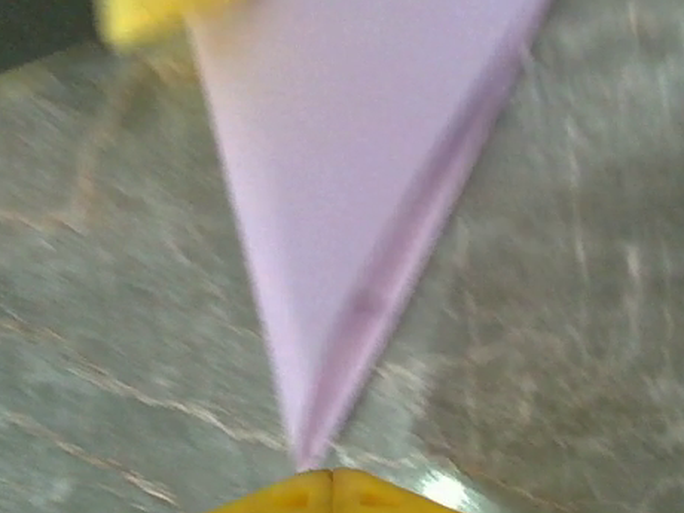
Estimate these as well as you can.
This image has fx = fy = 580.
The point at (439, 408) further away than the point at (158, 452)?
No

How far would I have to move to get from the point at (228, 379) to the point at (158, 452) in a straight line?
1.3 inches

Distance between the point at (439, 408) and the point at (272, 207) please
2.0 inches

Guess how far the point at (54, 11) is from the lens.
3.5 inches

